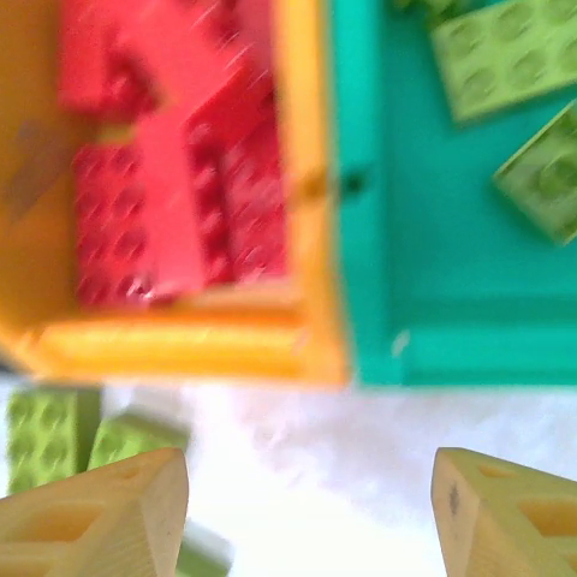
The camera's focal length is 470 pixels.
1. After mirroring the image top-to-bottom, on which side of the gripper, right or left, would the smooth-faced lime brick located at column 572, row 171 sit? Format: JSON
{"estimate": "right"}
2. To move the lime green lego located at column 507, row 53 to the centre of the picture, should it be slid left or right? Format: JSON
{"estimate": "left"}
